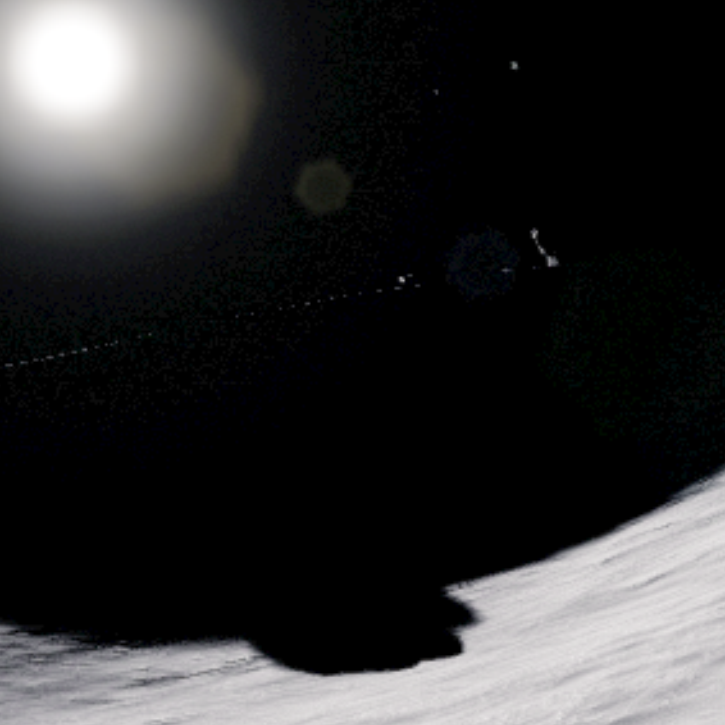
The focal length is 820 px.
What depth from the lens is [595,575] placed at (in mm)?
19616

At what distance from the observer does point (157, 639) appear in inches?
974

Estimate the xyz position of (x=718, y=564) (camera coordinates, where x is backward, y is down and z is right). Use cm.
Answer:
(-1577, 354, 662)

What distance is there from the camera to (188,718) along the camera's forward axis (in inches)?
581

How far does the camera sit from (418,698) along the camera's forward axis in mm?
11810

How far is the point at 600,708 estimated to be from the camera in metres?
7.77

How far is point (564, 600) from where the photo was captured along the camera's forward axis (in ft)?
58.7

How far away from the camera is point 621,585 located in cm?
1748

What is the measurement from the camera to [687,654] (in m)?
8.78

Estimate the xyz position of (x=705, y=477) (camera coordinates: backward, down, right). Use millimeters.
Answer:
(-27607, 3496, 11365)

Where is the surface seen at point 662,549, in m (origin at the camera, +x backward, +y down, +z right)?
(-19.96, 4.13, 7.07)

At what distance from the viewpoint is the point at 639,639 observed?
11.2 metres
